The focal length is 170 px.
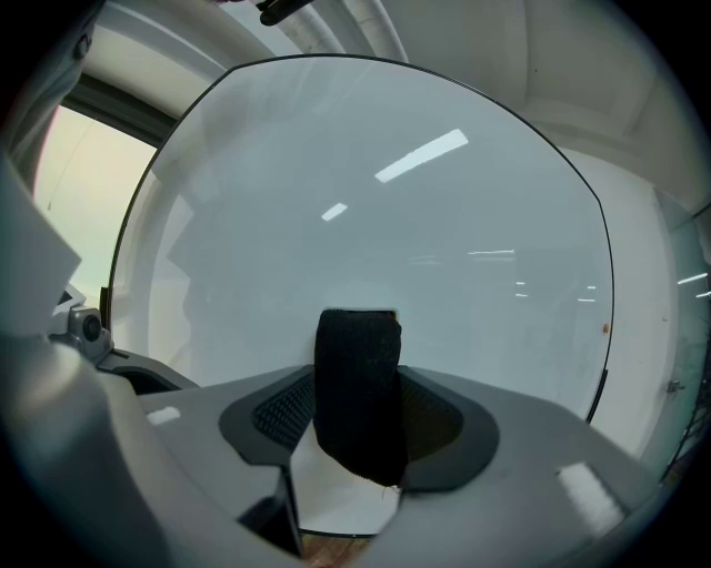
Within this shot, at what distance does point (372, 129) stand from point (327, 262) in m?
0.174

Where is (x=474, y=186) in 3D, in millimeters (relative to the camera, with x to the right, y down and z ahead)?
(144, -117, 163)

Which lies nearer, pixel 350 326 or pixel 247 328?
pixel 350 326

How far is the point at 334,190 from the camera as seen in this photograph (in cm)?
14.9

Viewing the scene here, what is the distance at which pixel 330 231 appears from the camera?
14.6 cm

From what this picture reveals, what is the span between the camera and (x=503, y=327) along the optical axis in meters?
0.151

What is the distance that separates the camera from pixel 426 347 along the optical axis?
143 millimetres

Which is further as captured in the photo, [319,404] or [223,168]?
[223,168]

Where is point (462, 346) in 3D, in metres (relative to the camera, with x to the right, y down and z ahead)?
(0.106, 0.064, 0.146)

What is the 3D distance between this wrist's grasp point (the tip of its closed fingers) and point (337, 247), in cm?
9.3

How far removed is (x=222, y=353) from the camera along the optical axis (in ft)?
0.435

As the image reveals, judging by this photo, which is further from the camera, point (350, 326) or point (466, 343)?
point (466, 343)

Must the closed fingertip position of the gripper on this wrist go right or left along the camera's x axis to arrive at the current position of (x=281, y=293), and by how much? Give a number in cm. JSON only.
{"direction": "left", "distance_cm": 5.9}

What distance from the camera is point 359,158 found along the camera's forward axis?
154 millimetres

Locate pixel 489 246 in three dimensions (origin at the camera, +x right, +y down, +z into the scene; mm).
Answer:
(148, -40, 157)

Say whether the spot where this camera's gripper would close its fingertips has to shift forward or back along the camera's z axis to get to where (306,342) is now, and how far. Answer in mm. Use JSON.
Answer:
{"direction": "forward", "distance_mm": 32}

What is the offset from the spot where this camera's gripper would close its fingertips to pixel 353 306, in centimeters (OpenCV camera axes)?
(0.4, -3.2, 3.6)

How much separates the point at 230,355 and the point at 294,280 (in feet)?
0.331

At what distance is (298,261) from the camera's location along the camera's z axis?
142mm

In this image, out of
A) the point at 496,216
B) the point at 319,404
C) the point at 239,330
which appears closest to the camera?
the point at 319,404

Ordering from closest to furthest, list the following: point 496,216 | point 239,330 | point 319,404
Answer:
point 319,404, point 239,330, point 496,216

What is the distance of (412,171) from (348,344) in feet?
0.595

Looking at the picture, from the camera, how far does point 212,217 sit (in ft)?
0.454

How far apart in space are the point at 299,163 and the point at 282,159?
0.021 m

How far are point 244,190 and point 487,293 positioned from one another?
0.277 metres

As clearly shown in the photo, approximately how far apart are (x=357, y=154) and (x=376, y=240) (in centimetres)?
10.1

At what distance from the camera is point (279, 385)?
2.59 inches
